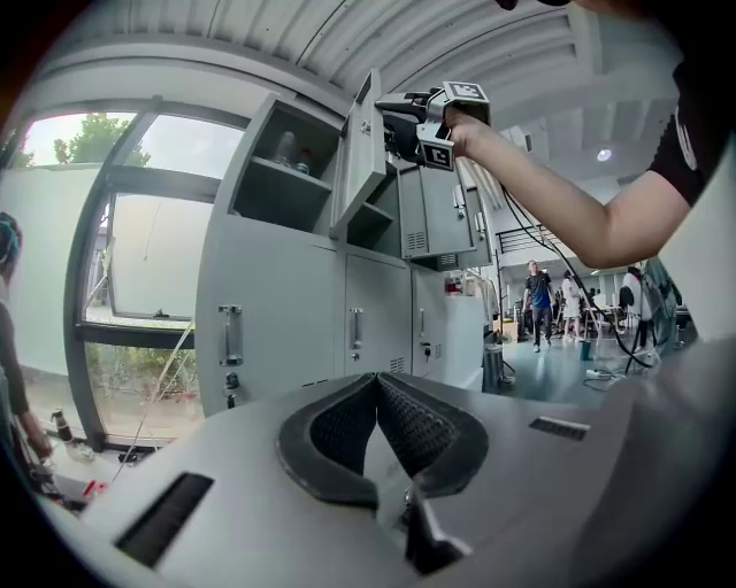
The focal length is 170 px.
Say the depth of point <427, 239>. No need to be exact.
Roughly 24 inches from the viewpoint.
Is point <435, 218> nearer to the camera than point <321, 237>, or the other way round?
Point <321, 237> is nearer the lens.
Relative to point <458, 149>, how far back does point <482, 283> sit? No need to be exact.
It's 89 inches farther away.
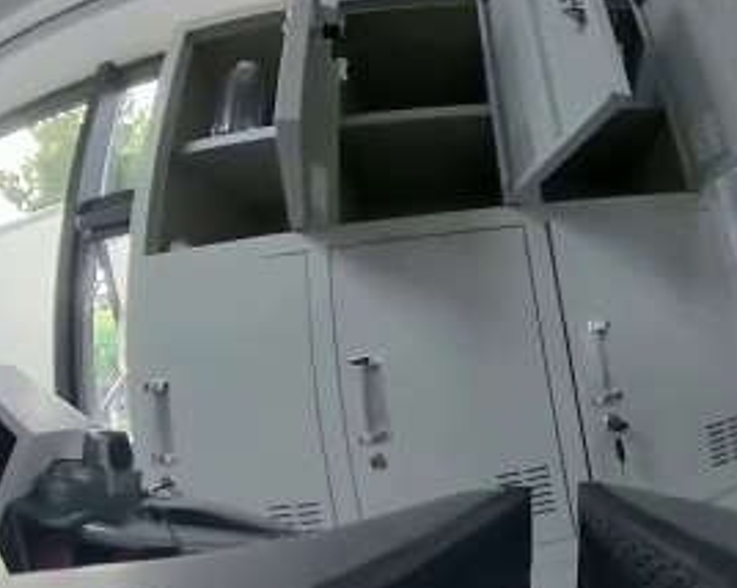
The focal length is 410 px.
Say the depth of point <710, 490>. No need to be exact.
Roughly 16 inches from the viewpoint.
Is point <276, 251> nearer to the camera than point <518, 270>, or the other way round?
Point <518, 270> is nearer the lens.
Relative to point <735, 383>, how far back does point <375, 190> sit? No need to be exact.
It's 19 inches farther away.
